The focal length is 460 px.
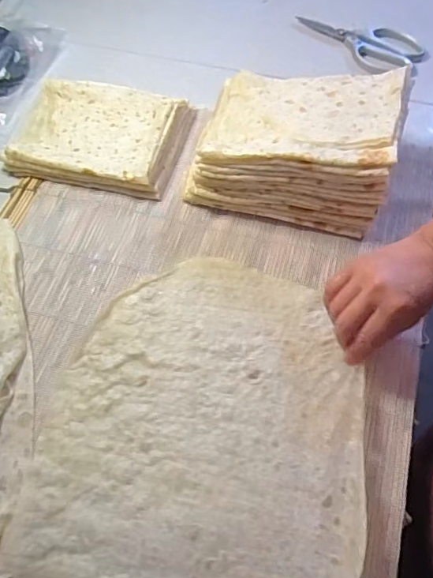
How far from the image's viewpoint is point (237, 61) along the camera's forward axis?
27.38 inches

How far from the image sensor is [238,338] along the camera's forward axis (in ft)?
1.62

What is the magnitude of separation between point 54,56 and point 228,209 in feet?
1.28

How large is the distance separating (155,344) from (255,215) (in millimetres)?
196

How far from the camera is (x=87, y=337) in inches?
19.72

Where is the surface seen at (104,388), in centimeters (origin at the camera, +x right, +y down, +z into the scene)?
(-11.5, 10.1, 47.7)

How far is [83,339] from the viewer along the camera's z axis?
1.642 ft

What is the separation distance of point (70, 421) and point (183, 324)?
149 mm

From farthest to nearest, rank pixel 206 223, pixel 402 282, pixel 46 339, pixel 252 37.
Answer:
pixel 252 37 > pixel 206 223 > pixel 46 339 > pixel 402 282

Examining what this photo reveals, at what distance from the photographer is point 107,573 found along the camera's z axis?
405mm

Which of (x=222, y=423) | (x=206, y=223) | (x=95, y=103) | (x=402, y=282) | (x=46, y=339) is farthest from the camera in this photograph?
(x=95, y=103)

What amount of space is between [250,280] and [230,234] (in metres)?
0.07

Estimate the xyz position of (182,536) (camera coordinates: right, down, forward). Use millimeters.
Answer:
(-30, 218, 411)

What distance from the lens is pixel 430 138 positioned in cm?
61.6

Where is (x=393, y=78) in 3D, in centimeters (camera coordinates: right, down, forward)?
(20.0, -23.6, 50.6)

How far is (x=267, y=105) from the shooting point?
21.10 inches

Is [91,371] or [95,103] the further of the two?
[95,103]

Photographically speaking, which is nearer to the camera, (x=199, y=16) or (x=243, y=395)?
(x=243, y=395)

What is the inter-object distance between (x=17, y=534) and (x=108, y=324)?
0.682ft

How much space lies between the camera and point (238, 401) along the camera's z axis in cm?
46.2

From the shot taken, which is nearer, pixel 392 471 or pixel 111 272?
pixel 392 471

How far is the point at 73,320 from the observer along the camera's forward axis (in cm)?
51.3

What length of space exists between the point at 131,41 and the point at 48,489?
2.049 feet
